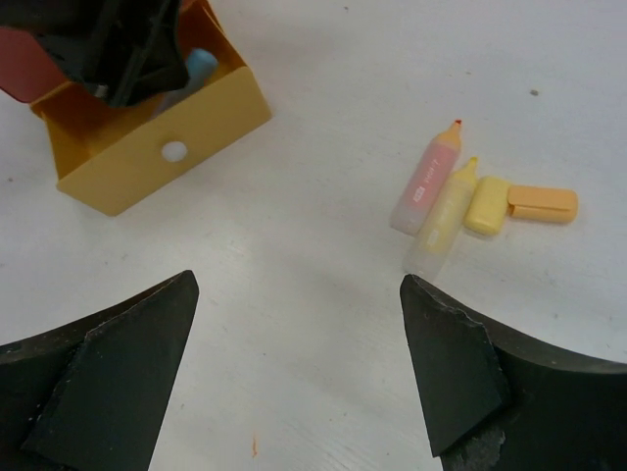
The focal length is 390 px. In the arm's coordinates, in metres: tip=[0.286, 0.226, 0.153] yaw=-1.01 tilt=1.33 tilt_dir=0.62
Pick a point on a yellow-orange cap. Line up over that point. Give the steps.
Yellow-orange cap: pixel (550, 205)
Going straight down, the gripper lands at: (351, 344)
Error right in the image ≈ 0.141 m
Error up in the image ≈ 0.083 m
Image right, in the arm's axes = (cos(yaw), sin(yaw)) = (cos(-1.01), sin(-1.01)) = (0.532, -0.847)
Image up, in the arm's axes = (-sin(yaw), cos(yaw)) = (0.847, 0.532)
Move = error right × image right + error up × image up = 0.141 × (0.532, -0.847) + 0.083 × (0.847, 0.532) = (0.145, -0.075) m
Goal = tip + move = (0.286, 0.226) + (0.145, -0.075) = (0.431, 0.151) m
Distance to move = √(0.145² + (-0.075)²) = 0.163 m
Lined up to begin with (within 0.02 m)? 0.163 ≥ 0.02, so no
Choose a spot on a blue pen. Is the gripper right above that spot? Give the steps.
Blue pen: pixel (201, 63)
Going straight down, the gripper lands at: (351, 344)
Error right in the image ≈ -0.108 m
Error up in the image ≈ 0.221 m
Image right, in the arm's axes = (cos(yaw), sin(yaw)) = (cos(-1.01), sin(-1.01)) = (0.532, -0.847)
Image up, in the arm's axes = (-sin(yaw), cos(yaw)) = (0.847, 0.532)
Move = error right × image right + error up × image up = -0.108 × (0.532, -0.847) + 0.221 × (0.847, 0.532) = (0.130, 0.209) m
Goal = tip + move = (0.286, 0.226) + (0.130, 0.209) = (0.416, 0.435) m
Distance to move = √(0.130² + 0.209²) = 0.246 m
Lined up (within 0.02 m)? 0.246 ≥ 0.02, so no
